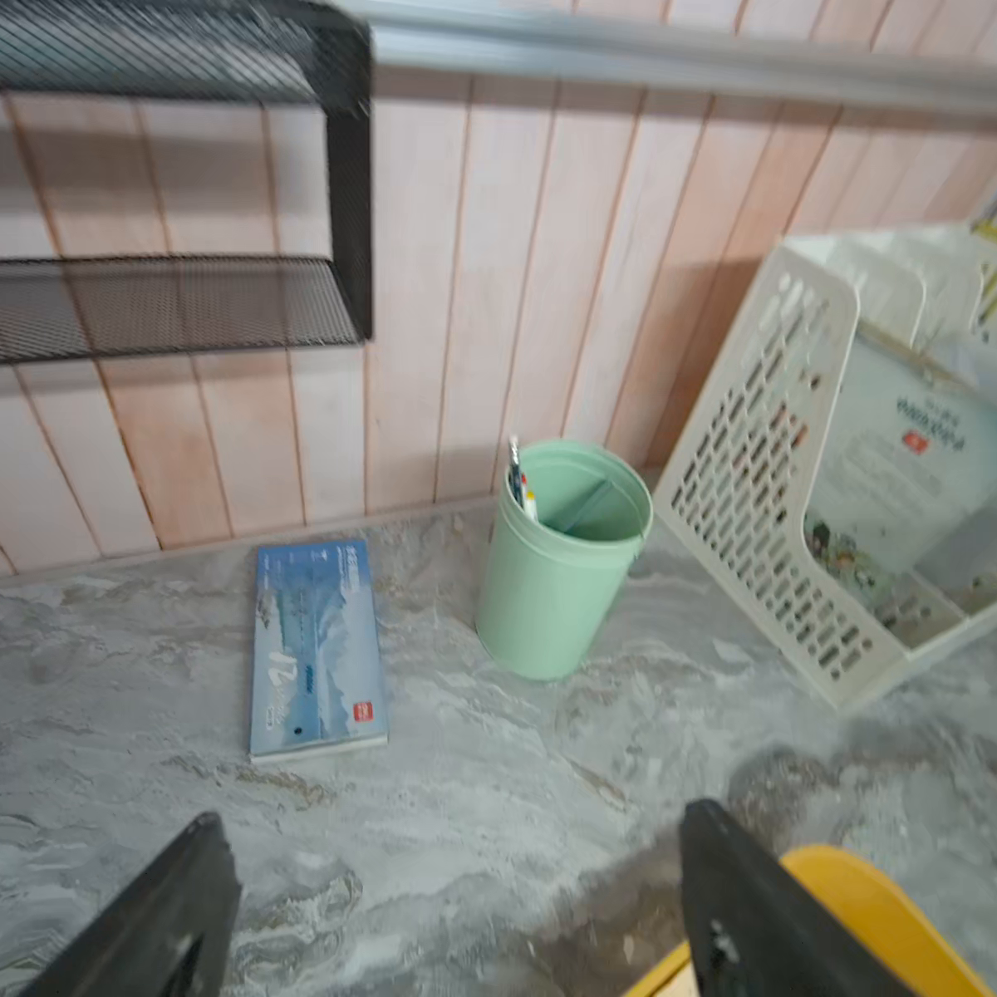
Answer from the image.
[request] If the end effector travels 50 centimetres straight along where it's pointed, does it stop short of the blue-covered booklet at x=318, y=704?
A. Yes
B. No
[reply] B. No
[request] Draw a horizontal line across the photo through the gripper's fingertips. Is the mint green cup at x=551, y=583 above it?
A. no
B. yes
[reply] B. yes
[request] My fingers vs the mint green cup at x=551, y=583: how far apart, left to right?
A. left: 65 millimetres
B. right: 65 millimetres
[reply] B. right: 65 millimetres
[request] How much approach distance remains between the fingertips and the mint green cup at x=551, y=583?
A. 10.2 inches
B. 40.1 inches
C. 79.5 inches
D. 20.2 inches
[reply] A. 10.2 inches
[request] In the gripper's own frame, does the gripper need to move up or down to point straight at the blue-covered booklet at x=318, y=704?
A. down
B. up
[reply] A. down
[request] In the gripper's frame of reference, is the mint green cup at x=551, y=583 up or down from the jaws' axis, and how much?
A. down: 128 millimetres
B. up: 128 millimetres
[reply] A. down: 128 millimetres
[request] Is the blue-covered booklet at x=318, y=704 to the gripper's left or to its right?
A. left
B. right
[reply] A. left
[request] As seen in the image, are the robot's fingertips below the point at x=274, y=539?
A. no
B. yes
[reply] B. yes
